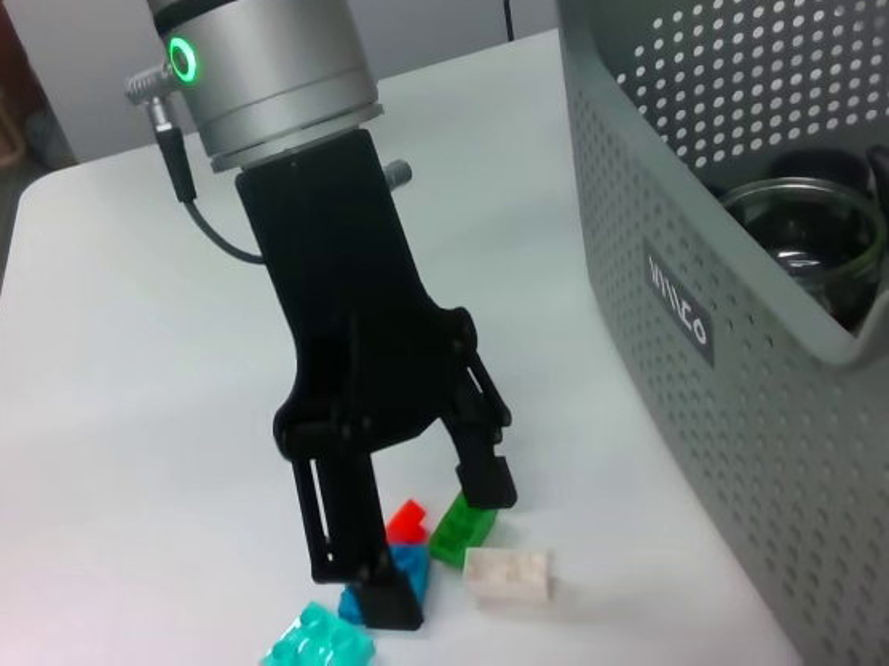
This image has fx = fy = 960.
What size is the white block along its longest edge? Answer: around 3.4 cm
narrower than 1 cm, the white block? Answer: no
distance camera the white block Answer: Estimated at 36.6 cm.
